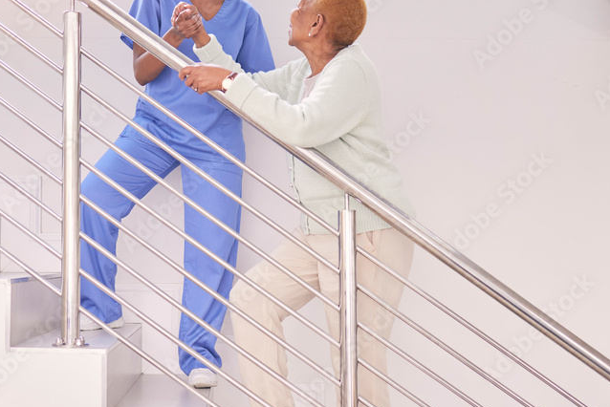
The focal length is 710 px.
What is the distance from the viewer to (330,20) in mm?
1754

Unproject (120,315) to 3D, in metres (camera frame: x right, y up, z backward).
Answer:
(-0.59, -0.36, -2.26)

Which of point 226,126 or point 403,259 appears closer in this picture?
point 403,259

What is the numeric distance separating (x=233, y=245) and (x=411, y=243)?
0.63 meters

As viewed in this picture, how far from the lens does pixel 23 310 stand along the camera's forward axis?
61.2 inches

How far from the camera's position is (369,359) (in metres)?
1.70

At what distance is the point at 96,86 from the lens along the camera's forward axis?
2571 millimetres

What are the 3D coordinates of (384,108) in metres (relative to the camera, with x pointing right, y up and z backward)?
(0.30, 0.36, -2.69)

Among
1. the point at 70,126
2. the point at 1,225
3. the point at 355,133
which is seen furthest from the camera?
the point at 1,225

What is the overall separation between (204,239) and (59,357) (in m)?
0.78

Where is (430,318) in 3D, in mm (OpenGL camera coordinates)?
(456, -419, -2635)

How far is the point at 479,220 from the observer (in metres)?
2.70

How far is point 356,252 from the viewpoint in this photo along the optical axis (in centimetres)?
155

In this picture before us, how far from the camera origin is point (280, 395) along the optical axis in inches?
69.1

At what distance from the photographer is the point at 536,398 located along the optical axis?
2665mm

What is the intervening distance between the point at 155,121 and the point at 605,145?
1.69m

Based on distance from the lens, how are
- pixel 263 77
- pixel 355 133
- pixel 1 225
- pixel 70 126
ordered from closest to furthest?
pixel 70 126 < pixel 355 133 < pixel 263 77 < pixel 1 225

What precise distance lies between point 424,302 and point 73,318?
1495 millimetres

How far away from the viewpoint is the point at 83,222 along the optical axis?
6.96ft

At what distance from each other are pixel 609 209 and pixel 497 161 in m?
0.46

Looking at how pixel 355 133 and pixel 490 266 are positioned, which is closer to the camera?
pixel 355 133

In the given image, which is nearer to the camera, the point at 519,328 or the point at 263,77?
the point at 263,77

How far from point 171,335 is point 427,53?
5.40 feet
